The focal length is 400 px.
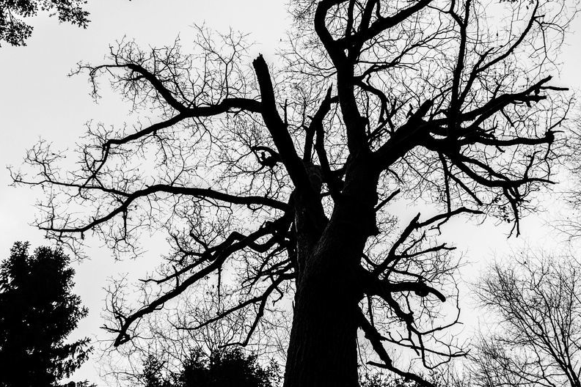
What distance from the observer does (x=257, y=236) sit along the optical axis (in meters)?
5.42

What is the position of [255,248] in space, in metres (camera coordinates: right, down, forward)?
(-0.44, 0.75, 5.45)

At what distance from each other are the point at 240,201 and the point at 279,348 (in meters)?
4.70

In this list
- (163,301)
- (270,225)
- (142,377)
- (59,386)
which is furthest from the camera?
(59,386)

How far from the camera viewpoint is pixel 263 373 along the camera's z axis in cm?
951

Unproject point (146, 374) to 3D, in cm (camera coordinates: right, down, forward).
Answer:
(-323, 415, 941)

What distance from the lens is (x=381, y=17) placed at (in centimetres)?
629

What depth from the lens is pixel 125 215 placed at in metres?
5.71

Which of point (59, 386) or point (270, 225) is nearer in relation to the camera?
point (270, 225)

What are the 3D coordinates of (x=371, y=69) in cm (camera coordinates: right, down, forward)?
(137, -202, 653)

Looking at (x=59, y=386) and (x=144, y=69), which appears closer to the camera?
(x=144, y=69)

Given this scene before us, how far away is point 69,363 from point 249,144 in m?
10.3

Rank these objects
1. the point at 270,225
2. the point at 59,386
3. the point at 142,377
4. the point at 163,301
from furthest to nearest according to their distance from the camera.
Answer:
the point at 59,386, the point at 142,377, the point at 270,225, the point at 163,301

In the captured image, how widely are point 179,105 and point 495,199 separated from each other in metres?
4.59

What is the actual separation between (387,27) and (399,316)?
4540 millimetres

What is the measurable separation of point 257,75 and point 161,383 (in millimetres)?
8040

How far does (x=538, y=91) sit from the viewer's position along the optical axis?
4580mm

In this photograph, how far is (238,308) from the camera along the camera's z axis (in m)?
5.21

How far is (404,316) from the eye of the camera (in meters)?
4.37

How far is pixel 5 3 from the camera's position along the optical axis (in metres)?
8.74

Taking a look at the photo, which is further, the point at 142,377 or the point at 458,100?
the point at 142,377

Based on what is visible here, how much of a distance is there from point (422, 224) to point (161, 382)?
7.71 metres

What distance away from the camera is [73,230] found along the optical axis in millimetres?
5437
